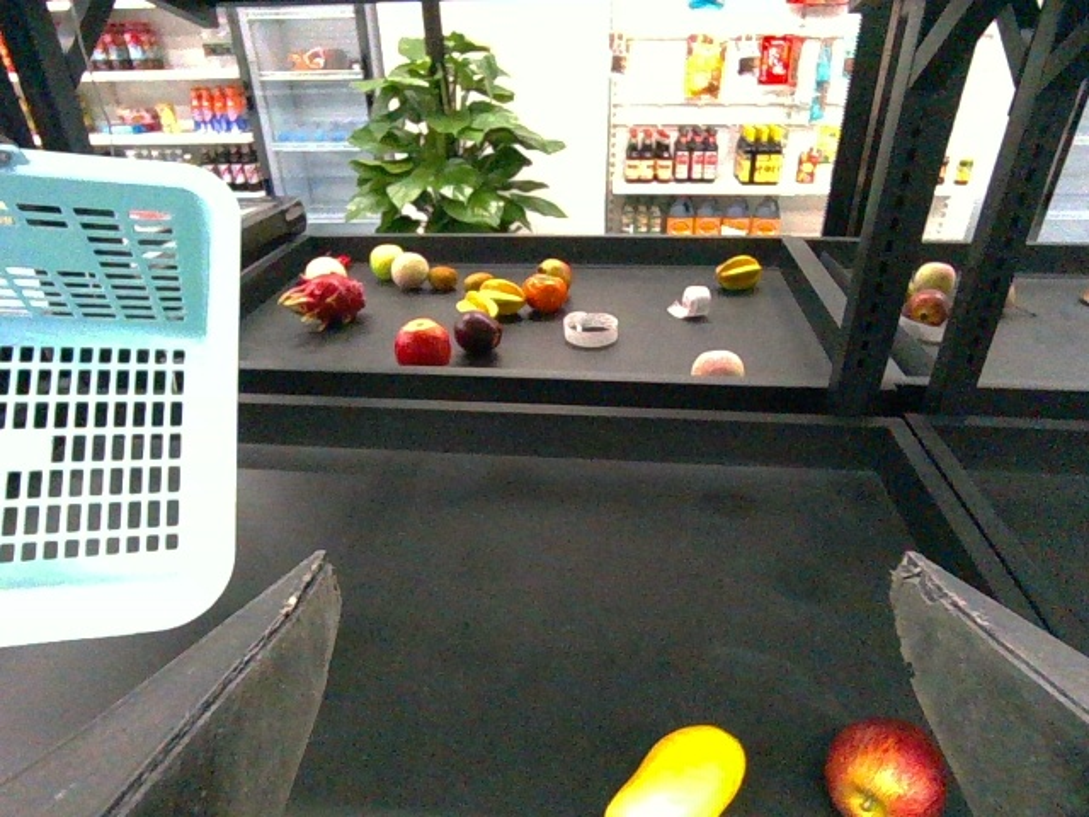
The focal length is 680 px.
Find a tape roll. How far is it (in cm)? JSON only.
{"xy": [591, 329], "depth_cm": 122.4}
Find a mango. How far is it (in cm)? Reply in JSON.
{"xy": [683, 775], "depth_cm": 47.8}
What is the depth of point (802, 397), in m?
0.921
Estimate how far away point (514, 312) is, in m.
1.322
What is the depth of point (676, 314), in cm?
130.9
